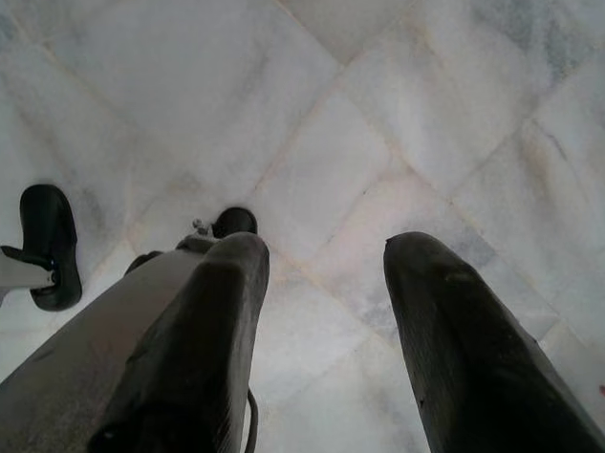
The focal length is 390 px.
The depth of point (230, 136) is 60.9cm.
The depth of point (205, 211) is 62.1cm.
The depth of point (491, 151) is 65.9cm.
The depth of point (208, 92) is 59.6cm.
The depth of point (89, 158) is 59.2cm.
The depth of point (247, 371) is 8.0cm.
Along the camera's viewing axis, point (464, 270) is 7.5cm out.
